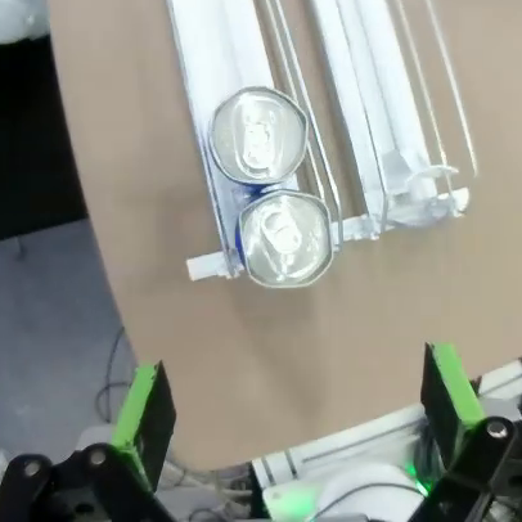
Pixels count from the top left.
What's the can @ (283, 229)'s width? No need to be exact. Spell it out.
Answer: Five centimetres.
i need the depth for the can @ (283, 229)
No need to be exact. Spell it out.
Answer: Twenty-three centimetres.
